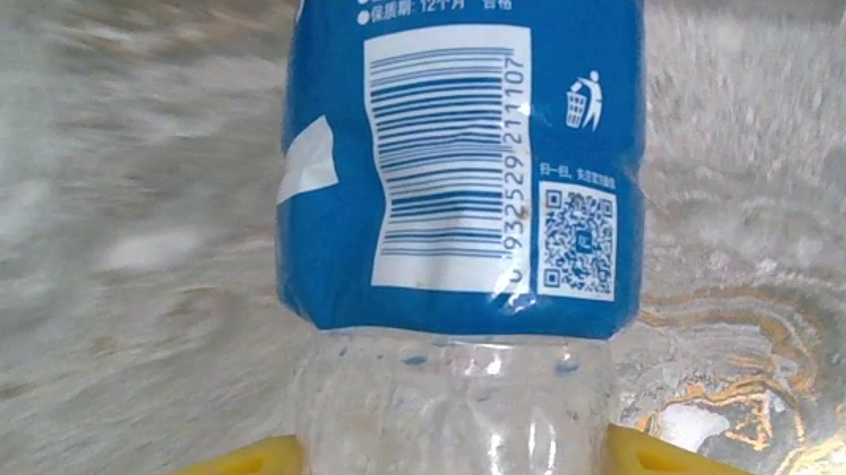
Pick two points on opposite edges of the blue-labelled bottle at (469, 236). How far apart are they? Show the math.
True size ~ 5.0 cm
Edges: (280, 236), (641, 236)
Size in the image = 641 - 280 = 361 px
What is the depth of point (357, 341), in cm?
8.0
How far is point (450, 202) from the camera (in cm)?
7.5
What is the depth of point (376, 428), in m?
0.079
